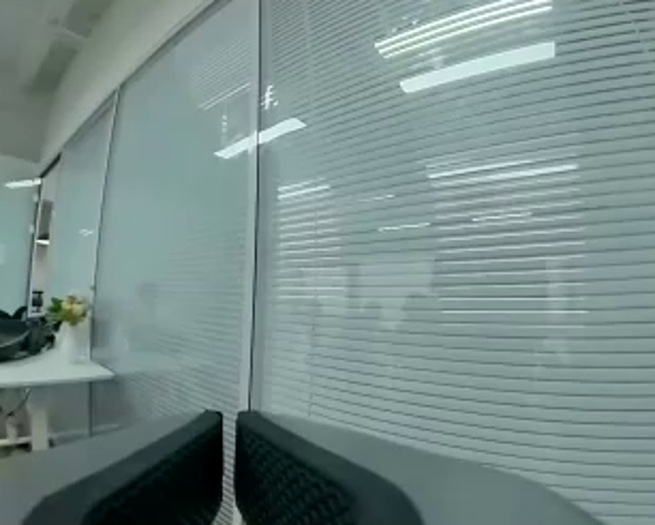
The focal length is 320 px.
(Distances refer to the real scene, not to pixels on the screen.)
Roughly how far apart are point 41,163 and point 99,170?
1.792 meters

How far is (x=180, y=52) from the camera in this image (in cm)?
109.0

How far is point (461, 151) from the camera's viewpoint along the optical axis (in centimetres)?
57.4

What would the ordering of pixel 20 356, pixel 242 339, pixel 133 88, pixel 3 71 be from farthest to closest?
1. pixel 3 71
2. pixel 133 88
3. pixel 20 356
4. pixel 242 339

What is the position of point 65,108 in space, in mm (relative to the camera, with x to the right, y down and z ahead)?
(-2135, -1318, 1952)

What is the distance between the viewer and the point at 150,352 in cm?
96.7

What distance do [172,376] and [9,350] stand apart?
0.779 m

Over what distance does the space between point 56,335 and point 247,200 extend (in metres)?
1.376

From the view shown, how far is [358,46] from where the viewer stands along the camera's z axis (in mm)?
692

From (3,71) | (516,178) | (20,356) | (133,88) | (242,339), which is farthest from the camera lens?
(3,71)

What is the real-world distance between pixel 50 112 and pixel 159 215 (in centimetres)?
284.9

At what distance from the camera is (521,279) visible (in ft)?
1.686

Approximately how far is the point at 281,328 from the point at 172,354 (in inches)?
16.98

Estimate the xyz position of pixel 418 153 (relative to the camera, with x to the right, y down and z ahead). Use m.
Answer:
(0.179, -0.205, 0.614)

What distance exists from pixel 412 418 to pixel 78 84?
2977mm

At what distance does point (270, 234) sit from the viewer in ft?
2.537

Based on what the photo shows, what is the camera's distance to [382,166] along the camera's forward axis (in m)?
0.649

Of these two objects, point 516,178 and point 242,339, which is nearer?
point 516,178

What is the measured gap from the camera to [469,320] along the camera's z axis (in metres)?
0.549

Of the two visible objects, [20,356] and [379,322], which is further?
[20,356]

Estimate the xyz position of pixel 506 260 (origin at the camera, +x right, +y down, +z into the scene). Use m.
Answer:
(0.294, -0.001, 0.527)

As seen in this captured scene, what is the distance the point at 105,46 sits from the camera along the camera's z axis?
63.11 inches

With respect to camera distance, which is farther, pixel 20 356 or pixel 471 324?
pixel 20 356
